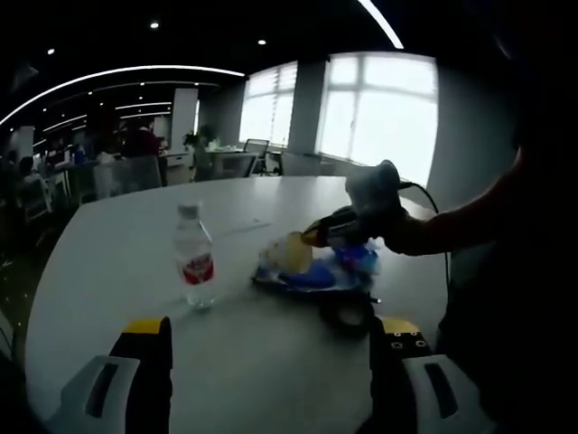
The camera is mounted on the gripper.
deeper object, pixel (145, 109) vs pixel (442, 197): Pixel (145, 109)
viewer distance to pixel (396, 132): 5.5 feet
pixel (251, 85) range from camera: 11.6 feet
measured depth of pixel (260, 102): 11.3 feet
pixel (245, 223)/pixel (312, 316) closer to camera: Pixel (312, 316)
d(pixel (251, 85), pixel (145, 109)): 10.3 feet
